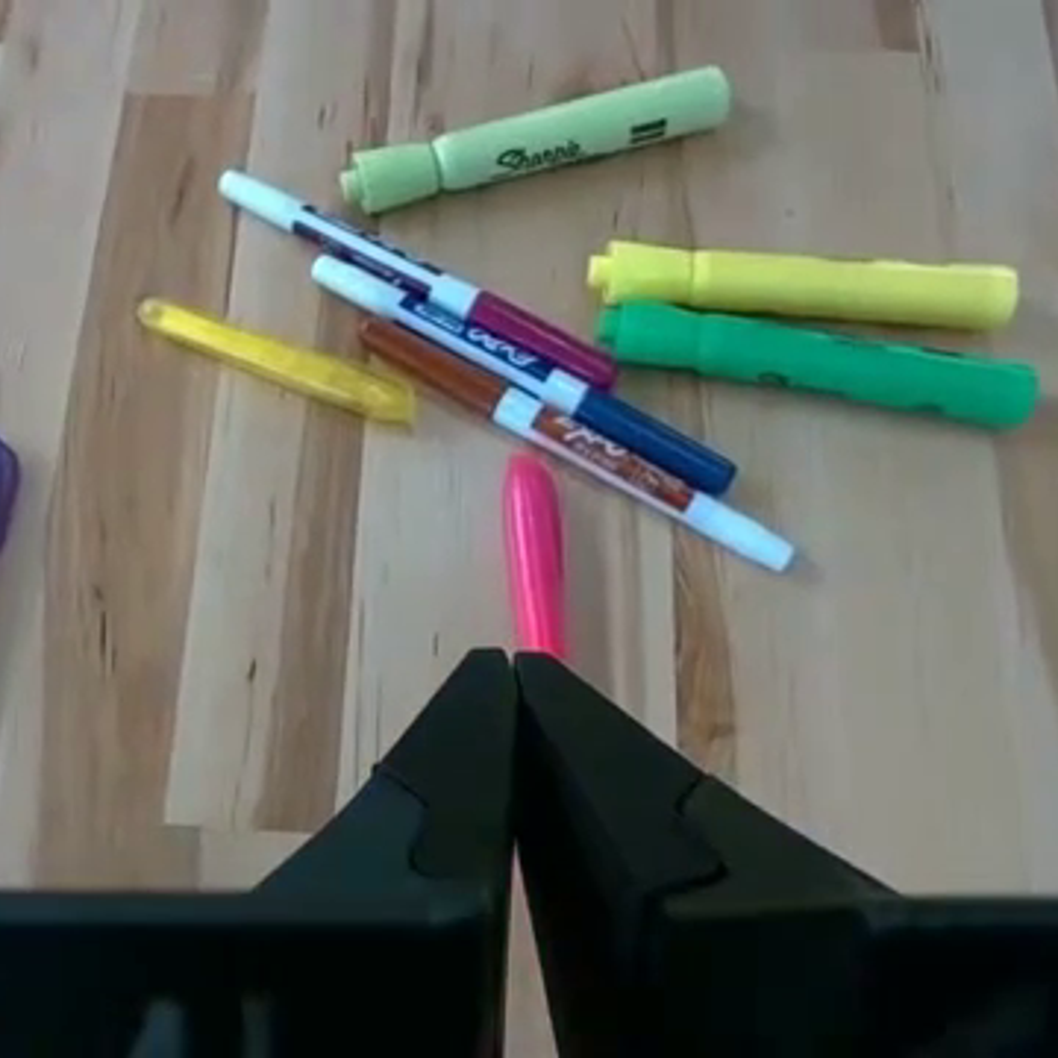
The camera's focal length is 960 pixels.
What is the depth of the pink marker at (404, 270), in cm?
29.9
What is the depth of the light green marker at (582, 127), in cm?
29.8
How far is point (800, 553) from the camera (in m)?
0.263
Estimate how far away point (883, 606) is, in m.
0.259
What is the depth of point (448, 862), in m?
0.061
